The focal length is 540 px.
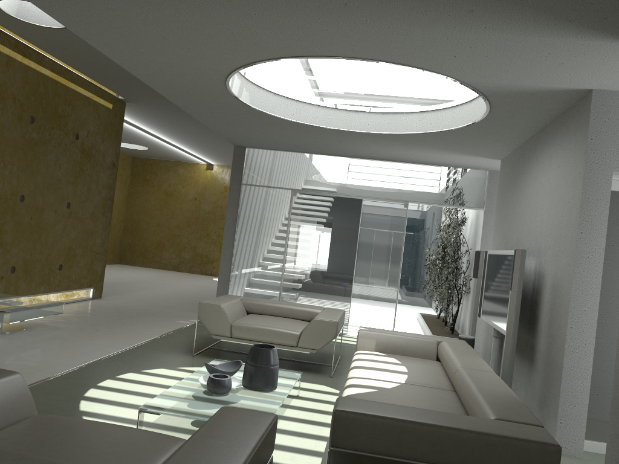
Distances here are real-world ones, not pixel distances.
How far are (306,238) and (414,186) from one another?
1.82m

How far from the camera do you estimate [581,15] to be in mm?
2868

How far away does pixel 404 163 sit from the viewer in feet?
26.5

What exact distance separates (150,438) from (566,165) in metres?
3.77

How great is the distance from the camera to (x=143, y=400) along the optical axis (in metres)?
4.03

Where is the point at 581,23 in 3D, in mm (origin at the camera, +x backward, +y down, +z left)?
(-2967, -1152, -1504)

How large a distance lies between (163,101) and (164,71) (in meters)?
3.95

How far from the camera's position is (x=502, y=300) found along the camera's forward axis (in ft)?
16.7

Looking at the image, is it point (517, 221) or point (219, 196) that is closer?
point (517, 221)

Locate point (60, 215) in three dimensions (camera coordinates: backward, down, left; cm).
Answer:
(-756, -23, 351)

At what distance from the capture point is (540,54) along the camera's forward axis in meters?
3.46

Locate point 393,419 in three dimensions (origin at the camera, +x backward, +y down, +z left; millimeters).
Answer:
(-2440, 854, -381)

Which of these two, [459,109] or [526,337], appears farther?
[459,109]

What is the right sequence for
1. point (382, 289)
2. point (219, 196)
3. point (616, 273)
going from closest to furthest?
1. point (616, 273)
2. point (382, 289)
3. point (219, 196)

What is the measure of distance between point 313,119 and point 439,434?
4.49m

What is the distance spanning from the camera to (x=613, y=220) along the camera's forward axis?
408cm

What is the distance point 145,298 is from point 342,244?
12.4ft

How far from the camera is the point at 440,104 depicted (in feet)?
19.0

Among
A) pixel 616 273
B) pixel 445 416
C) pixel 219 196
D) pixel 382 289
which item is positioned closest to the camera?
pixel 445 416

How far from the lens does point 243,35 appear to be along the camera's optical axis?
147 inches

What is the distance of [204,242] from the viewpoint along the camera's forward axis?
15.9 metres

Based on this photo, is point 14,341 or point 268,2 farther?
point 14,341

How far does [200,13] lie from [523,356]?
4.02m
